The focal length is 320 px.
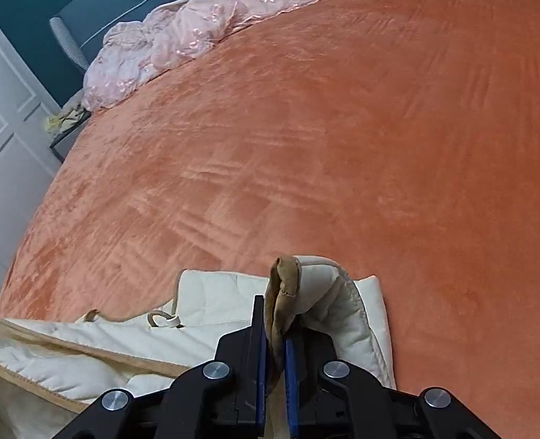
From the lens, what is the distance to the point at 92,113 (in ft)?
4.535

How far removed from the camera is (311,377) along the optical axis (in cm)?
7.7

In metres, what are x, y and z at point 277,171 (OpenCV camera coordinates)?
(0.010, -0.063, 0.426)

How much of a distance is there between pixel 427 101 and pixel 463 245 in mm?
240

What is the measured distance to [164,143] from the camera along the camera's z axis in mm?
669

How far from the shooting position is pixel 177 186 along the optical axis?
519 millimetres

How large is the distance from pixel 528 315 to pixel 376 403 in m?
0.211

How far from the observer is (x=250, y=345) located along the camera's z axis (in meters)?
0.087

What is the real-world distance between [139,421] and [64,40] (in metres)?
2.042

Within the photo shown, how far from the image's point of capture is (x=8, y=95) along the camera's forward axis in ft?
4.627

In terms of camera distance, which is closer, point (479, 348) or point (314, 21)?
point (479, 348)

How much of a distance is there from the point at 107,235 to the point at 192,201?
0.192 meters

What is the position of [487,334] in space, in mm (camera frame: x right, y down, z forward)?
(161, 84, 191)

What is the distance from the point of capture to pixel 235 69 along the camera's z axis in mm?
805

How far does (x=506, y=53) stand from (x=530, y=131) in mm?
230

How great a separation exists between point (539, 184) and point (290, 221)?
27.4 centimetres

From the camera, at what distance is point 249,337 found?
0.300ft

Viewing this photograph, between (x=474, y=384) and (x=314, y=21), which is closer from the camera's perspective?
(x=474, y=384)

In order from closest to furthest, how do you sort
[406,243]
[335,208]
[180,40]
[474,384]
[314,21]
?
[474,384]
[406,243]
[335,208]
[314,21]
[180,40]

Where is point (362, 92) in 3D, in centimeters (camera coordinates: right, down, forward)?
(14.3, -19.9, 47.0)

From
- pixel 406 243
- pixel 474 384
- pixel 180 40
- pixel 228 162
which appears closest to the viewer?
pixel 474 384

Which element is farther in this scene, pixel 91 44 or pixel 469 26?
pixel 91 44

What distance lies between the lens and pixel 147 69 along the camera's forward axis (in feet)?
3.952
